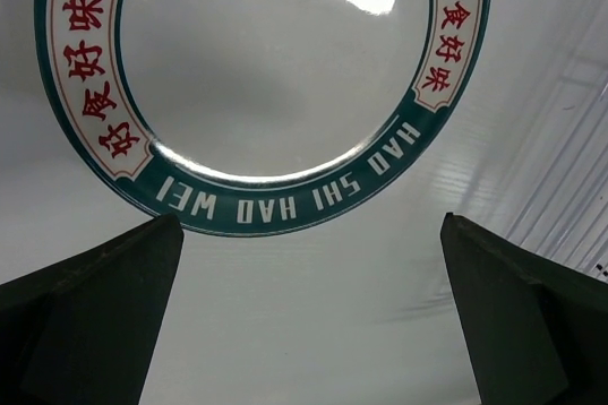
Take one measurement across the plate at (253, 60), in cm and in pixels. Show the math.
Physical span: about 17.7 cm
Opposite edges: (40, 66), (473, 66)
Span in the image = 473 - 40 = 433 px
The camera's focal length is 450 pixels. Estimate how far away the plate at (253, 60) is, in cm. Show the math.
Depth = focal length * physical span / span in the image = 450 * 17.7 / 433 = 18.4 cm
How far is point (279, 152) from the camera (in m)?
0.205
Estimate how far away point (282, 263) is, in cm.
25.6
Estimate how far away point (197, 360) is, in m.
0.269
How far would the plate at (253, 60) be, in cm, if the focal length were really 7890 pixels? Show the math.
Depth = focal length * physical span / span in the image = 7890 * 17.7 / 433 = 322.5 cm
